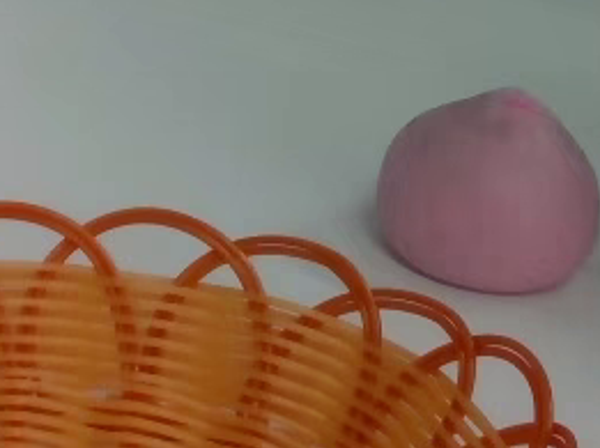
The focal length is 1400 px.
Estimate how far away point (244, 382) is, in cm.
29.7
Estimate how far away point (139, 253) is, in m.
0.374
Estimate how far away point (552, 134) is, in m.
0.395
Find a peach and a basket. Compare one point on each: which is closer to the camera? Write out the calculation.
Peach: at (488, 194), depth: about 37.9 cm
Basket: at (58, 439), depth: about 28.3 cm
Compare the depths: 28.3 < 37.9
Answer: basket
